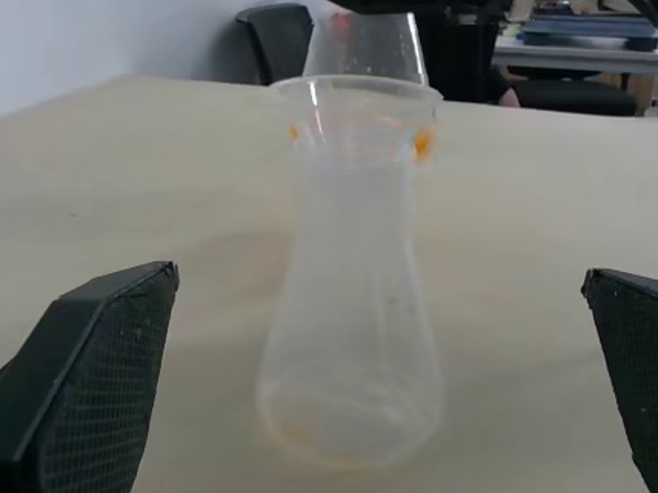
Operator: Estimate depth: point (89,466). (in millimetres)
Robot: ~67 millimeters.
Operator: Which of point (418,487) and point (36,329) is at the front, depth-wise?
Robot: Point (36,329).
Operator: 180 millimeters — is point (638,440) closer than that to the camera?
Robot: Yep.
Operator: Range to point (451,410)? (in millimetres)
Robot: ~270 millimeters.
